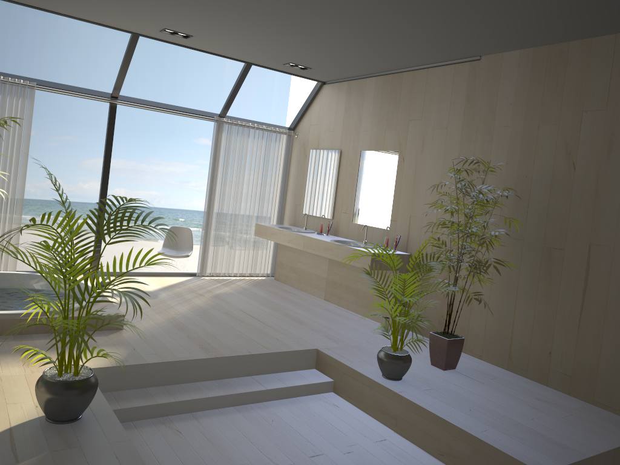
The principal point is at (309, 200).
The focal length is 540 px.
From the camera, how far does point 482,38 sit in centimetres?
451

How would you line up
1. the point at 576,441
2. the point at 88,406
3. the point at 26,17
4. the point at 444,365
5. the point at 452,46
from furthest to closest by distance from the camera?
the point at 26,17 > the point at 452,46 > the point at 444,365 > the point at 576,441 > the point at 88,406

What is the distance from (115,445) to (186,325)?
2168mm

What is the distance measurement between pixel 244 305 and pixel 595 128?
3725 mm

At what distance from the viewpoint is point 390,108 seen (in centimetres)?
602

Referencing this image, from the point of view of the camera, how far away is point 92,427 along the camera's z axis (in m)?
2.71

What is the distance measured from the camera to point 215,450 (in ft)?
10.4

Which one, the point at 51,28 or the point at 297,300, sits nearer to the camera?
the point at 297,300

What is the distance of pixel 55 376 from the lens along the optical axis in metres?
2.71

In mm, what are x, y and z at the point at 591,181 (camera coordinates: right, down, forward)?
(2144, -145, 4077)

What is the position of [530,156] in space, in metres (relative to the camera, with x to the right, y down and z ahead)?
(1.86, -0.37, 4.52)

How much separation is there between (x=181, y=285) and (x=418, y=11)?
4.12m

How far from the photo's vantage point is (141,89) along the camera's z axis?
16.3 m

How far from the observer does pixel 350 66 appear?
6.09 m

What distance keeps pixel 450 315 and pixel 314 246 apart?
6.68 ft

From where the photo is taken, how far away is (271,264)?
7.54 m

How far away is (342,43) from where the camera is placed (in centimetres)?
516

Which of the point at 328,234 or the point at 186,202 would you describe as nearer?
the point at 328,234

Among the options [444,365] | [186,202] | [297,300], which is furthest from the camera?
[186,202]

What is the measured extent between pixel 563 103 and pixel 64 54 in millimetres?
14572

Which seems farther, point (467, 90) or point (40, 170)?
point (40, 170)

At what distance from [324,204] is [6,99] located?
374cm

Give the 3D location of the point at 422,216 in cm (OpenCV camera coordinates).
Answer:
(115, 16, 548)
